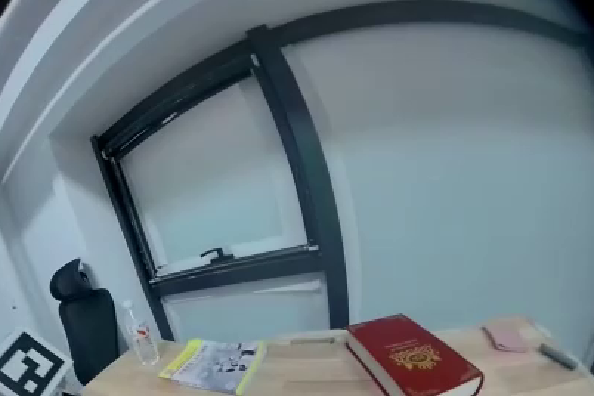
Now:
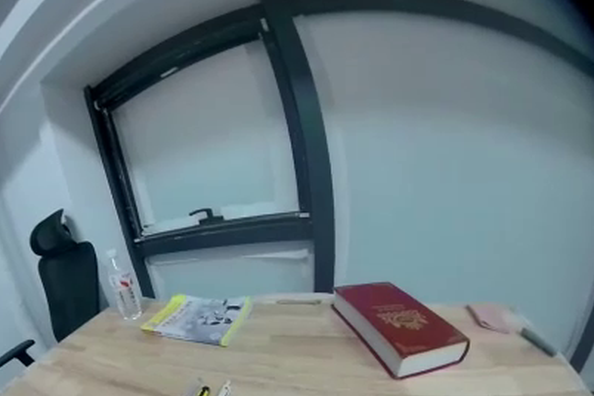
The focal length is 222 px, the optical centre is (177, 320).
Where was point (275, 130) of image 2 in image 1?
[277, 165]
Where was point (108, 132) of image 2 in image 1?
[117, 179]
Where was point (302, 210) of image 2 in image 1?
[310, 243]
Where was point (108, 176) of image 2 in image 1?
[120, 222]
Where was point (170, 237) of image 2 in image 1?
[184, 277]
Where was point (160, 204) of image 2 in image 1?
[172, 245]
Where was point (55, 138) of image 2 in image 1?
[67, 189]
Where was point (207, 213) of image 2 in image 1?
[218, 252]
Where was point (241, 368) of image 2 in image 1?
out of view
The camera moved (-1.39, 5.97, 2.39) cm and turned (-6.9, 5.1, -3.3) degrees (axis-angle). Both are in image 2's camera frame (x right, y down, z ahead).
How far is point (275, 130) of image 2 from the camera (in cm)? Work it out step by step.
In image 1: (277, 165)
Lens distortion: too large to triangulate
Depth by eye ~ 66.0 cm
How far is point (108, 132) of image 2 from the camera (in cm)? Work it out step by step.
In image 1: (117, 179)
Lens distortion: too large to triangulate
Depth by eye ~ 90.7 cm
